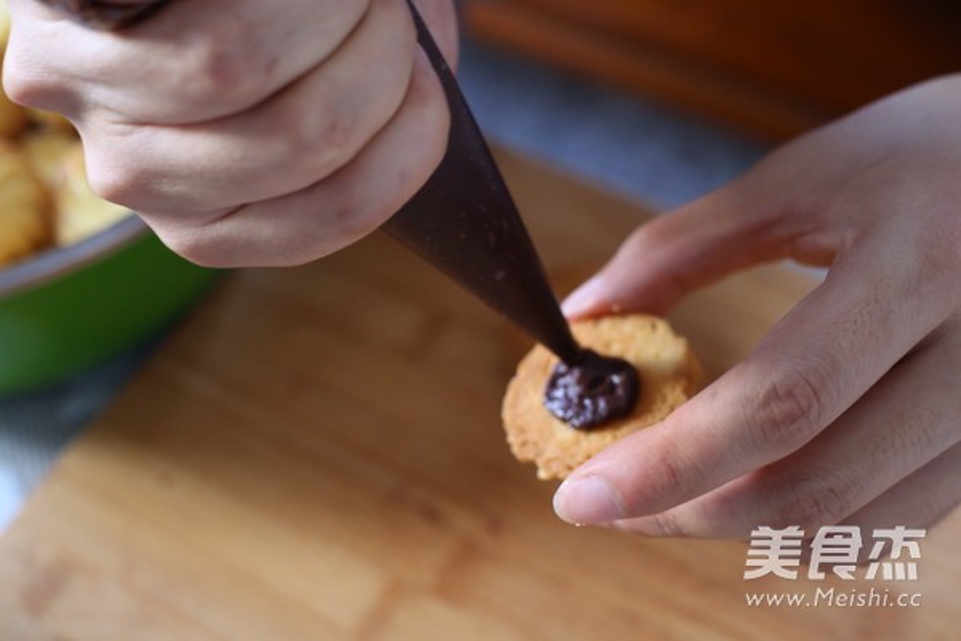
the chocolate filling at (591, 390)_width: 1.8 centimeters
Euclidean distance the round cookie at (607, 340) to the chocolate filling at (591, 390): 1.9 centimeters
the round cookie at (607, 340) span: 4.1 centimeters
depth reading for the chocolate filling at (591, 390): 30.1 centimeters
